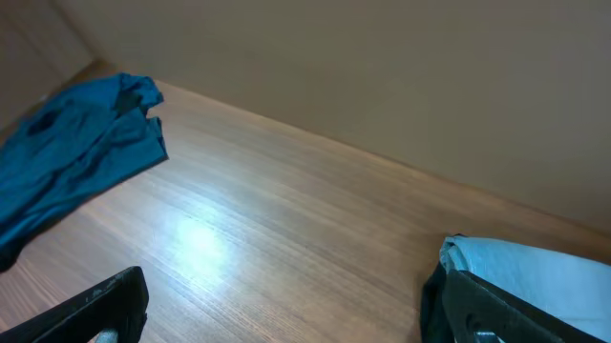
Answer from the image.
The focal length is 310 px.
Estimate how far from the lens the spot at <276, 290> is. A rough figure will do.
Approximately 49 centimeters.
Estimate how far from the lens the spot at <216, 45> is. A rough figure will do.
Approximately 59 centimeters.
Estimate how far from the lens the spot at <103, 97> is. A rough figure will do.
Approximately 79 centimeters.
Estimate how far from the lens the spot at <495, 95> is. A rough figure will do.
Approximately 38 centimeters.
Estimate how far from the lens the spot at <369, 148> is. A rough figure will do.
Approximately 60 centimeters.
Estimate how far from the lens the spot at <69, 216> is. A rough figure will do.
Approximately 63 centimeters.
